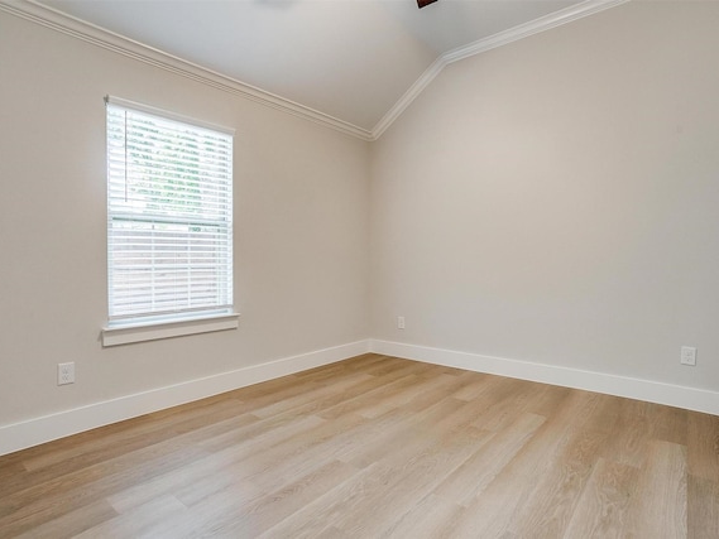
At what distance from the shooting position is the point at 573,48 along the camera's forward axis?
10.2 ft

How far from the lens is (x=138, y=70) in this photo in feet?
8.63

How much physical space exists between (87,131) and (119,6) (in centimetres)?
73

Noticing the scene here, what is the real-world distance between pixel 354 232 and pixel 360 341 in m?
1.18

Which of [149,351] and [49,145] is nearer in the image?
[49,145]

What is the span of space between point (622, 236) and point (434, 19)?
7.45 ft

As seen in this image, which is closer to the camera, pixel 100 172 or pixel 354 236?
pixel 100 172

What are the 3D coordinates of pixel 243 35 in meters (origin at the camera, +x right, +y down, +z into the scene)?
(-0.79, -1.60, 2.78)

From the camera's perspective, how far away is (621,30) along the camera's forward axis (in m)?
2.88

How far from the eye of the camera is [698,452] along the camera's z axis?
2.08m

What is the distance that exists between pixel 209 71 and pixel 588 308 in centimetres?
335

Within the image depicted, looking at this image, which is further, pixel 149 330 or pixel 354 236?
pixel 354 236

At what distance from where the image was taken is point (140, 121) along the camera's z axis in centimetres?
265

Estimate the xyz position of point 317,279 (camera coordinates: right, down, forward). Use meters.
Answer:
(-0.40, 0.10, 3.89)

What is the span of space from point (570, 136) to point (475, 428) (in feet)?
7.71

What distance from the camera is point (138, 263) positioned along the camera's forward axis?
8.78 ft

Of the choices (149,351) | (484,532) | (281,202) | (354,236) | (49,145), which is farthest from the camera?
(354,236)

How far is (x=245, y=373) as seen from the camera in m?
3.28

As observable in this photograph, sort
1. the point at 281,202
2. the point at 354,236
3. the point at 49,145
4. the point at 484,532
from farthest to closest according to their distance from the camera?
the point at 354,236 > the point at 281,202 > the point at 49,145 > the point at 484,532

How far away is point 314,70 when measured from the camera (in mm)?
3295

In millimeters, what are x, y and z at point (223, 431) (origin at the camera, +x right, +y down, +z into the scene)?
(-809, 964, 2435)

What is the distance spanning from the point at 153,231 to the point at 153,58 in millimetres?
1120

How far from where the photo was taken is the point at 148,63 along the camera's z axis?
2.67 m
